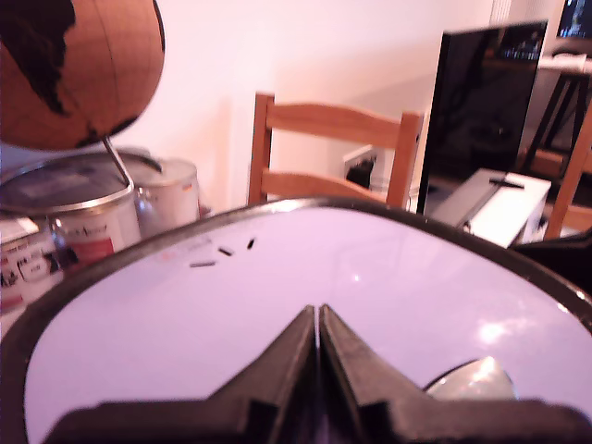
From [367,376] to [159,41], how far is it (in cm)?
44.2

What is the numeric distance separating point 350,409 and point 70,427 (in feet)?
0.16

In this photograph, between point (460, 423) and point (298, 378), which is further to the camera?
point (298, 378)

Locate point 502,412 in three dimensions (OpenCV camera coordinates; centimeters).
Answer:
(2.6, 2.5, 5.4)

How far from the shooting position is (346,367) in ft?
0.30

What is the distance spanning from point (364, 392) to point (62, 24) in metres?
0.40

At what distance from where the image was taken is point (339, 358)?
0.311ft

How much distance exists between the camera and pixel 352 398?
0.260ft

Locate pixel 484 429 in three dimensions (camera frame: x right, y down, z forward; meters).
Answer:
(0.023, 0.026, 0.052)

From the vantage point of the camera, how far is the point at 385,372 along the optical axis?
0.289 feet

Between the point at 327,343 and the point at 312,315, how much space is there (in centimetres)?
1.6

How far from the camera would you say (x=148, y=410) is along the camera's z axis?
0.06 metres

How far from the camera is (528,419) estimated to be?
0.05 metres

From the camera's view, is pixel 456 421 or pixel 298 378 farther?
pixel 298 378

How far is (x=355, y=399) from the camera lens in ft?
0.26

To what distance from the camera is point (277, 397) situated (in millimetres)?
80
